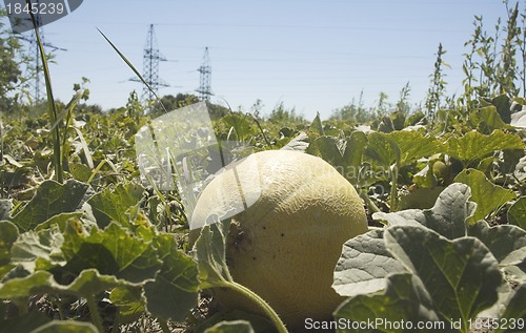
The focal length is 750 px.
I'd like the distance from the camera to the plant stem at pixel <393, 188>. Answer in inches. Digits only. 44.0
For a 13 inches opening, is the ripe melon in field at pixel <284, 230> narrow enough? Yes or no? yes
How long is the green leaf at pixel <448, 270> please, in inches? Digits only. 4.4
